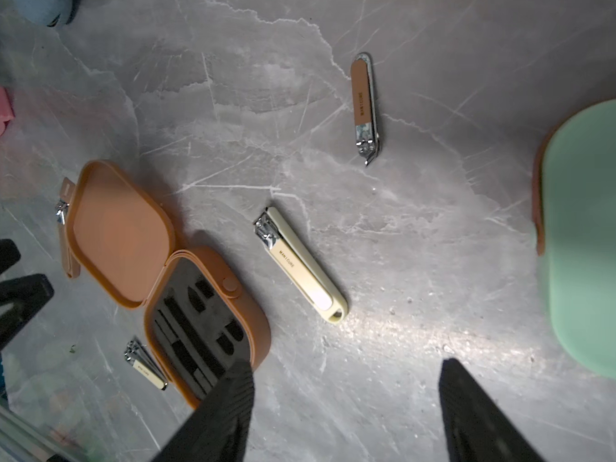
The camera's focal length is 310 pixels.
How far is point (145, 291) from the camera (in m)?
0.269
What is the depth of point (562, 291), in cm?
13.1
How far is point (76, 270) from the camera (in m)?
0.341
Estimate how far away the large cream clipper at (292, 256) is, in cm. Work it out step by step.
Actual size ≈ 8.7 cm
Opposite edges: (260, 214), (340, 320)
Size in pixels = √((340 - 260)² + (320 - 214)²) = 133 px
Depth = focal length · actual size / size in pixels = 310 · 8.7 / 133 = 20.3 cm
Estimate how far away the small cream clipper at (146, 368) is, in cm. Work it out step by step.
Actual size ≈ 5.7 cm
Opposite edges: (127, 344), (163, 390)
Size in pixels = √((163 - 127)² + (390 - 344)²) = 58 px
Depth = focal length · actual size / size in pixels = 310 · 5.7 / 58 = 30.5 cm
